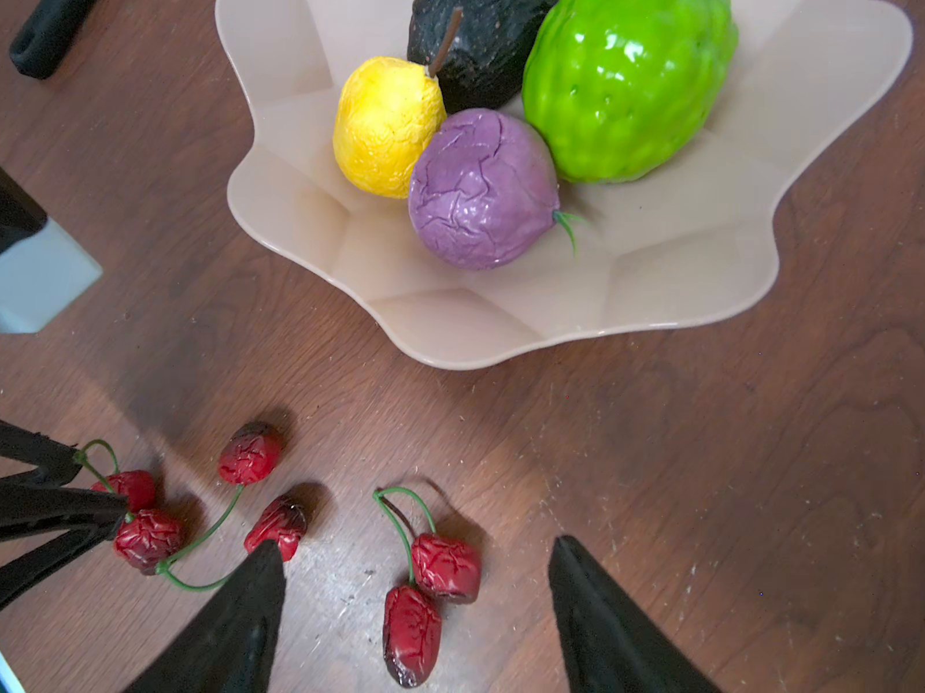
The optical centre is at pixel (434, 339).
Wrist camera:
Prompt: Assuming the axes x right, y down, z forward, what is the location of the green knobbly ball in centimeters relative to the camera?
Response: (7.0, -8.5, 13.1)

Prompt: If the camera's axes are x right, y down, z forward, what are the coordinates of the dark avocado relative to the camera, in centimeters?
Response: (2.9, -11.0, 17.0)

